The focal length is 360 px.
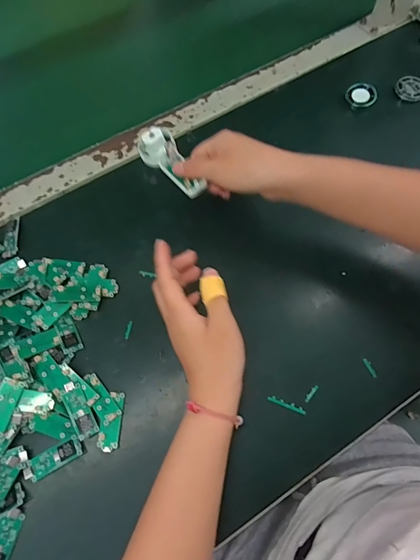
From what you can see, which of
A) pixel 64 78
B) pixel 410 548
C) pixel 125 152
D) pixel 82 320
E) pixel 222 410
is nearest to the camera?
pixel 410 548

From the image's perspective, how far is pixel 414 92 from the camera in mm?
479

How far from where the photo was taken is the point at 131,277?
393mm

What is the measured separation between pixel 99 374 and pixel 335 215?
277mm

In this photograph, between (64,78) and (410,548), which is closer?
(410,548)

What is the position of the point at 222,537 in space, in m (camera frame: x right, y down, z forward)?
(0.011, 0.213, 0.297)

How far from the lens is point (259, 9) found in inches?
25.61

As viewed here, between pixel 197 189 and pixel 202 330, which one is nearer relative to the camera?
pixel 202 330

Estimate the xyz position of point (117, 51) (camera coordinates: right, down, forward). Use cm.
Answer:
(-19.5, -47.9, 75.1)

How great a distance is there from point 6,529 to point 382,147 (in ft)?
1.935

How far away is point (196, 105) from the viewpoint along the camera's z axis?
48.7 centimetres

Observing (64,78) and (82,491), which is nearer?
(82,491)

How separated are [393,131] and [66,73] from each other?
2.108 feet

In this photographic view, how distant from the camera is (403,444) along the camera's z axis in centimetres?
46.6

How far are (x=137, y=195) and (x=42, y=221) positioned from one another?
114mm

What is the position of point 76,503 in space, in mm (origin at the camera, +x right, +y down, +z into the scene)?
(-120, 201, 323)

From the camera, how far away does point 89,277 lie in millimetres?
385

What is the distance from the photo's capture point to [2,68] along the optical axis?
673 millimetres

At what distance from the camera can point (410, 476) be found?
0.400 m

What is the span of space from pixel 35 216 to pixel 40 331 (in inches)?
5.62

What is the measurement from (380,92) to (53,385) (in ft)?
1.811

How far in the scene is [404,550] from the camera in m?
0.207

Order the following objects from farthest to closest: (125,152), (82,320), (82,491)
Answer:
(125,152), (82,320), (82,491)
